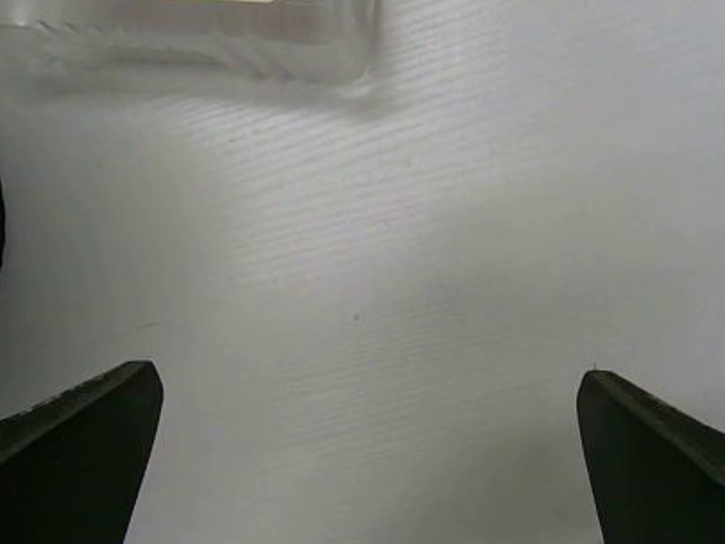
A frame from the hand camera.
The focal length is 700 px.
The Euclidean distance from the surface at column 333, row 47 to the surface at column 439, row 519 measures 22.1cm.
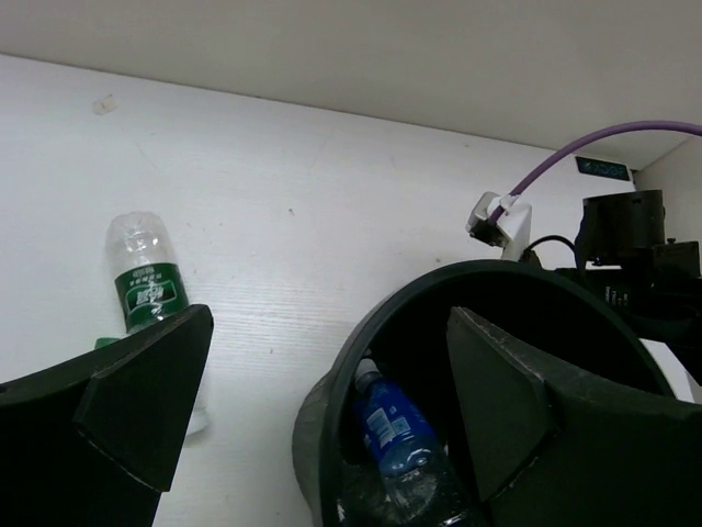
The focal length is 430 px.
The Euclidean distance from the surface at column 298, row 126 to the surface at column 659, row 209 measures 42.9cm.
